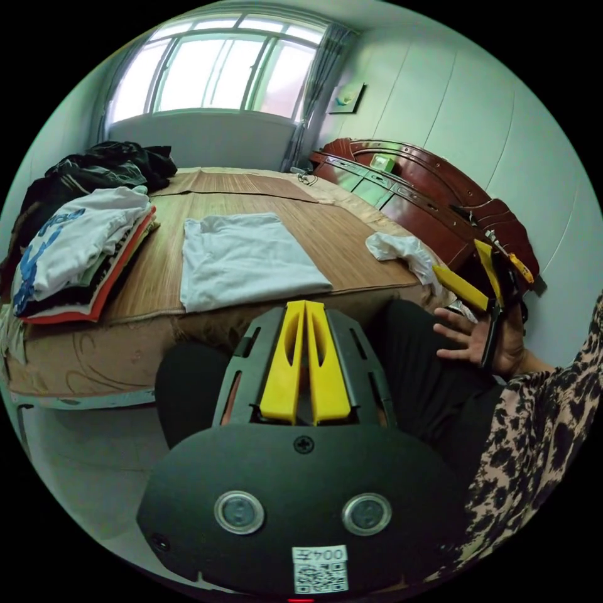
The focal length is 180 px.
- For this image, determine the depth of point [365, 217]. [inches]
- around 40.2 inches
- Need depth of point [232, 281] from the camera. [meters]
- around 0.325 meters
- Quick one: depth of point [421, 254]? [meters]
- around 0.603 meters
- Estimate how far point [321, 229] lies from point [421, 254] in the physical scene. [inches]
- around 16.7 inches
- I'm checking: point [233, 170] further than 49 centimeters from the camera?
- yep
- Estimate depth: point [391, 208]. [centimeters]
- around 100.5 centimeters
